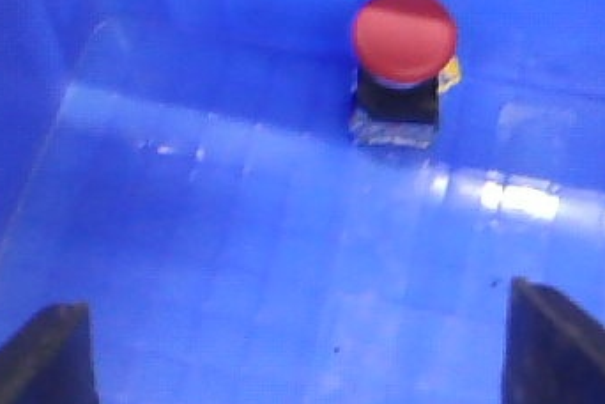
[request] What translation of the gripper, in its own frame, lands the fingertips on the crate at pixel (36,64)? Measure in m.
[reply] left by 0.105; down by 0.034; forward by 0.251
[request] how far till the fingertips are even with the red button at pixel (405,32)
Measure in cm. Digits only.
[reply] 19.9
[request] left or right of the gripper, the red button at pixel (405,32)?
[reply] right
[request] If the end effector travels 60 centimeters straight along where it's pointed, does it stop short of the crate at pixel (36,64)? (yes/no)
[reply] No
